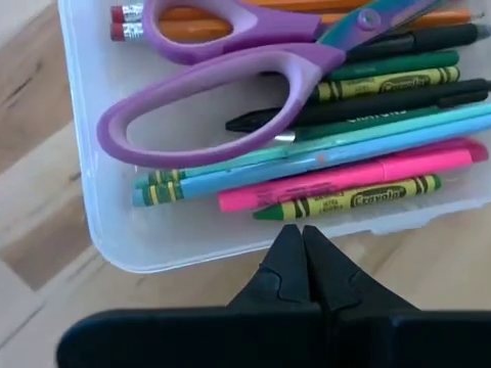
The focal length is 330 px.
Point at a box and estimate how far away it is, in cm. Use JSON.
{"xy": [162, 238], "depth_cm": 13.9}
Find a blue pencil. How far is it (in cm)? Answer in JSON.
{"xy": [197, 187], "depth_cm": 13.2}
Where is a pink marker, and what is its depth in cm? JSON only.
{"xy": [450, 154], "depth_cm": 15.6}
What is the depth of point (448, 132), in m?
0.151
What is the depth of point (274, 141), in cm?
14.0
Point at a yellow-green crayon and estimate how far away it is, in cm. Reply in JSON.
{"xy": [316, 205], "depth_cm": 14.3}
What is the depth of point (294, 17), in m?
0.128
